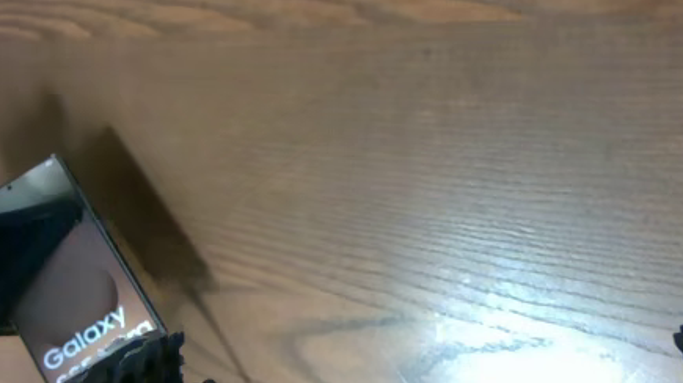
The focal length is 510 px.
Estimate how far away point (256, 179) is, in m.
0.35
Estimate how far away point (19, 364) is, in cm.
48.5
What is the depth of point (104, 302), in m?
0.34
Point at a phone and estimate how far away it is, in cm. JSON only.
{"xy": [84, 308], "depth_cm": 34.4}
